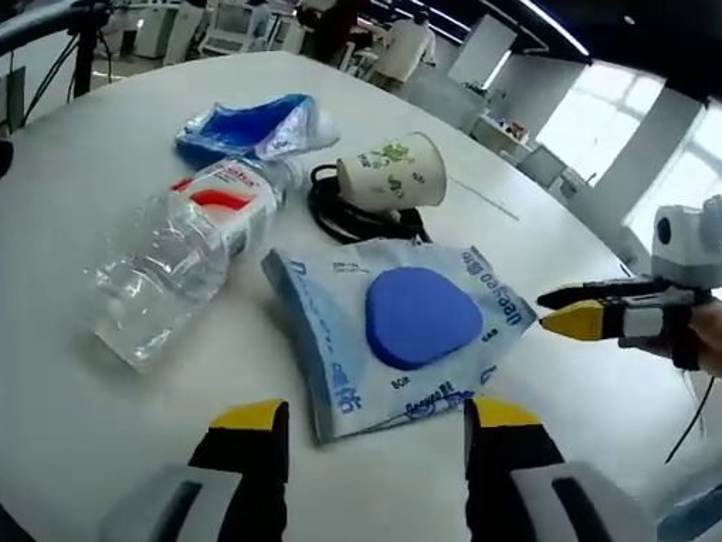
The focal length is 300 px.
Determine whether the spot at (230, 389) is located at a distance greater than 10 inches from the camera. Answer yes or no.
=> No
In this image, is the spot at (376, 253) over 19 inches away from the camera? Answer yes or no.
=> No
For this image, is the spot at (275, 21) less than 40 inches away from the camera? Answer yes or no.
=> No
